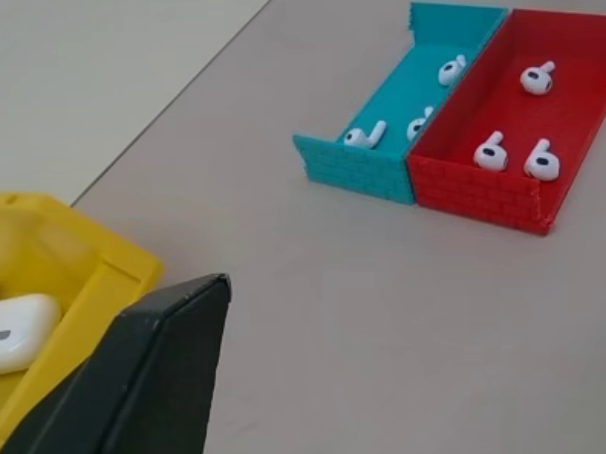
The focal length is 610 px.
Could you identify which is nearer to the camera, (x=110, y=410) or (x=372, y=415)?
(x=110, y=410)

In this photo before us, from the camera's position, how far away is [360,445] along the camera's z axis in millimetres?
236

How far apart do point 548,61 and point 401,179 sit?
14.0 centimetres

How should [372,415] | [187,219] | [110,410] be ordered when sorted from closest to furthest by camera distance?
1. [110,410]
2. [372,415]
3. [187,219]

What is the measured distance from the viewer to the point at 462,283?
0.273m

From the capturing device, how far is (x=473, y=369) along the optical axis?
242 millimetres

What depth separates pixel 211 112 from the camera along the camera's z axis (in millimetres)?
445

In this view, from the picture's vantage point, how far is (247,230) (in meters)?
0.344

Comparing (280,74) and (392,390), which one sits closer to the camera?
(392,390)

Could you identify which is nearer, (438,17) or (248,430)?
(248,430)

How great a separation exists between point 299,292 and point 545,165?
139mm

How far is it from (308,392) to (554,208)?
0.146 meters

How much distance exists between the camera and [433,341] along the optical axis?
25.8 centimetres

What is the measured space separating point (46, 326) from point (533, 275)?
0.240 m

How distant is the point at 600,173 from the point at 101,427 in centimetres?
29.3

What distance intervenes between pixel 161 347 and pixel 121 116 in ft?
1.419

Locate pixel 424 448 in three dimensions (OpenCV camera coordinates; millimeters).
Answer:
(47, 87, 226)

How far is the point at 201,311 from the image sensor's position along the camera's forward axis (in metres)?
0.091

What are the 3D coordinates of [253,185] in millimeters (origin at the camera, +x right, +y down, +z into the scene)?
(-29, -24, 370)

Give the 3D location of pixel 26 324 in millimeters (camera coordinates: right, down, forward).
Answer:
(-137, 49, 311)

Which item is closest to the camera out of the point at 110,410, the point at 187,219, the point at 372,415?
the point at 110,410

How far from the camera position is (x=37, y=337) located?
1.016 feet

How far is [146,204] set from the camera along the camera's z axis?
391 mm
